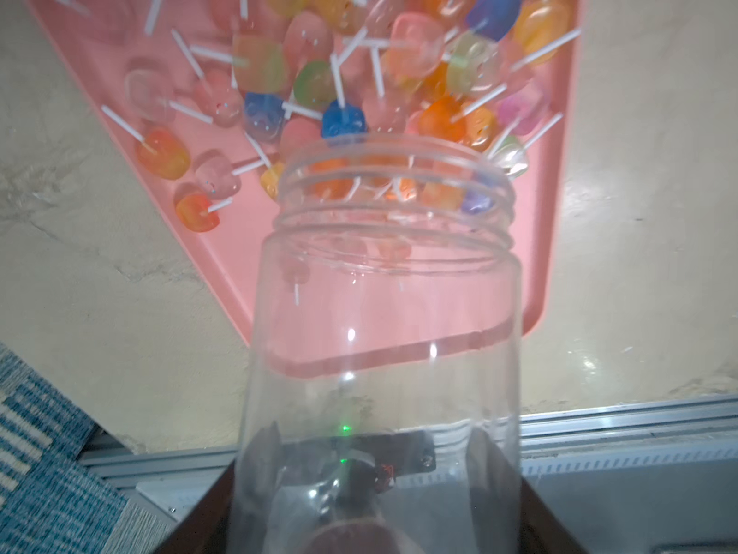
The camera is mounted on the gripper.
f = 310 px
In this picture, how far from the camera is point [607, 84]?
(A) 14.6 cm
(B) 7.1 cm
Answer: A
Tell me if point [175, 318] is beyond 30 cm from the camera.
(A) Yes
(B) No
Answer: B
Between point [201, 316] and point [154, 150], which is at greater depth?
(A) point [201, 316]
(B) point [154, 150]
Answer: A
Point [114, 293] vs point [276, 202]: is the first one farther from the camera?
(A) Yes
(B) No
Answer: A
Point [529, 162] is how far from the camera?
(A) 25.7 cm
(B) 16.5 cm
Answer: B
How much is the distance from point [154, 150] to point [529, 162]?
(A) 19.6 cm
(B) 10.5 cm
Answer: A
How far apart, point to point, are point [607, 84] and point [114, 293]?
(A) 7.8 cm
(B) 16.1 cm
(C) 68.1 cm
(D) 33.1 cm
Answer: D
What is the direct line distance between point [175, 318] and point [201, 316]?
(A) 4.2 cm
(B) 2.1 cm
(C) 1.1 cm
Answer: B
